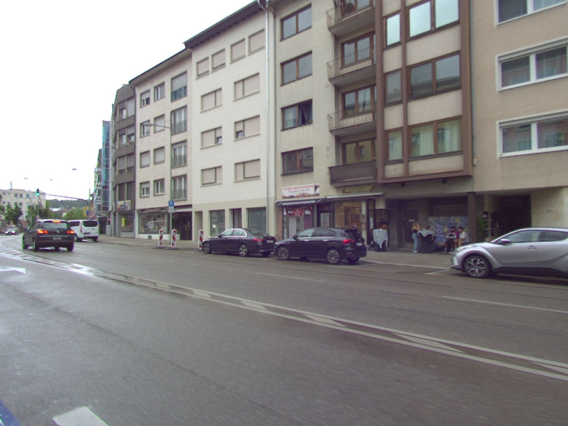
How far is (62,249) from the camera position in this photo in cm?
1891

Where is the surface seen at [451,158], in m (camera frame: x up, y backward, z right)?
(2.41, -16.96, 7.61)

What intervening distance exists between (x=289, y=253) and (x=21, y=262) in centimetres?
1033

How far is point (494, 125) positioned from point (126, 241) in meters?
32.6

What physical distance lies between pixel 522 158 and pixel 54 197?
5309cm

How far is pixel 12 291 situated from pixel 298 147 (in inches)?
698

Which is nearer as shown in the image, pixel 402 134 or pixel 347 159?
pixel 402 134

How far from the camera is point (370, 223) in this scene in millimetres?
20190

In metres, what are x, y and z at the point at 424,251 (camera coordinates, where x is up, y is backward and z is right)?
(-1.84, -18.40, 6.93)

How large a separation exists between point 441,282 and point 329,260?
217 inches

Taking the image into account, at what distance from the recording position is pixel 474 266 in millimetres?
11250

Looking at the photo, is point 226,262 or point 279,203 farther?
point 279,203

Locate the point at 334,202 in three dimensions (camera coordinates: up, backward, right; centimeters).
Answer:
(59, -2138, 292)

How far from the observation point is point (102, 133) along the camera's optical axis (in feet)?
173

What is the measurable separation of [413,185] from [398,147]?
2082 millimetres

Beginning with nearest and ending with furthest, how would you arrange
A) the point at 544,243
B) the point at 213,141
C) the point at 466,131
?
the point at 544,243 < the point at 466,131 < the point at 213,141

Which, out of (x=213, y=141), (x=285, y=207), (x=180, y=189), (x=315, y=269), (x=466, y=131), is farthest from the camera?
(x=180, y=189)

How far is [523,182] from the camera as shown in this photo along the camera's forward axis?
1537 centimetres

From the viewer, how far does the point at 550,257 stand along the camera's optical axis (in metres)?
9.93

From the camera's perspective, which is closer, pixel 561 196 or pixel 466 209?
pixel 561 196

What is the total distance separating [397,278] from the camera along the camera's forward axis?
11.1 meters

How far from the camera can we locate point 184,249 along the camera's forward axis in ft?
81.5

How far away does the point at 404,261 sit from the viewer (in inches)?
641
